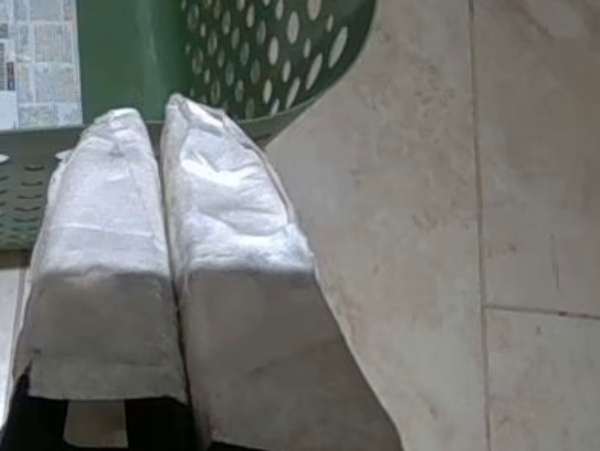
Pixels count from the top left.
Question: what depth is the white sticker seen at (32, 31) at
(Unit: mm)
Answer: About 729 mm.

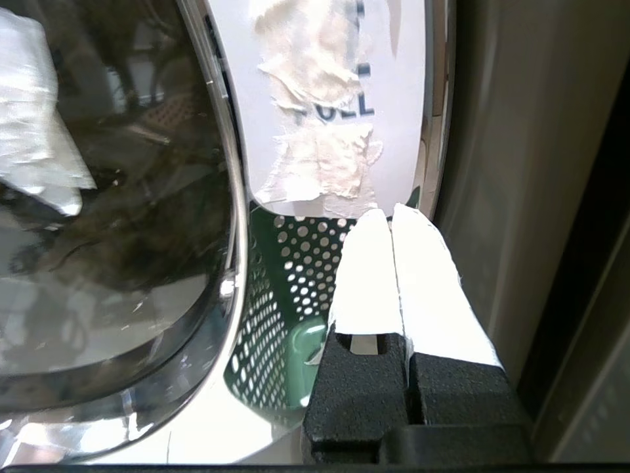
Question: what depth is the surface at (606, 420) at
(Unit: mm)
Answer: About 260 mm.

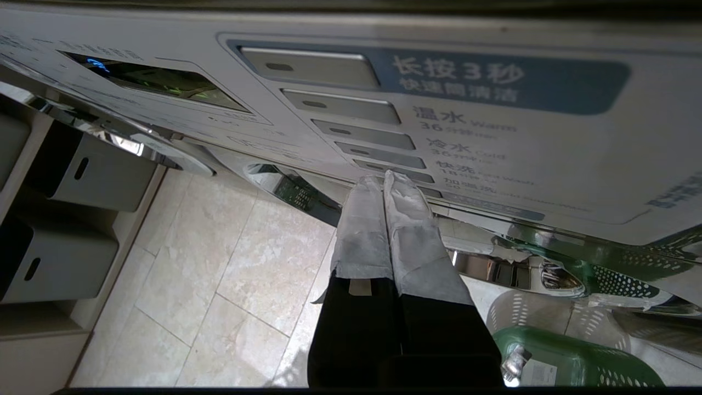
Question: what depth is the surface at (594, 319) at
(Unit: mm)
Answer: About 820 mm.

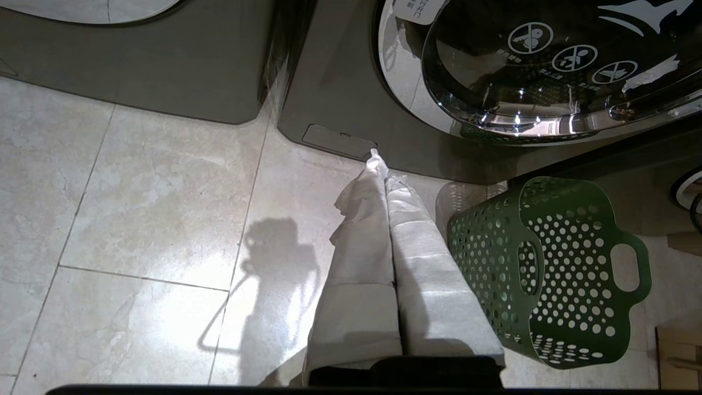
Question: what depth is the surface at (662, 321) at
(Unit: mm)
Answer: About 1231 mm.

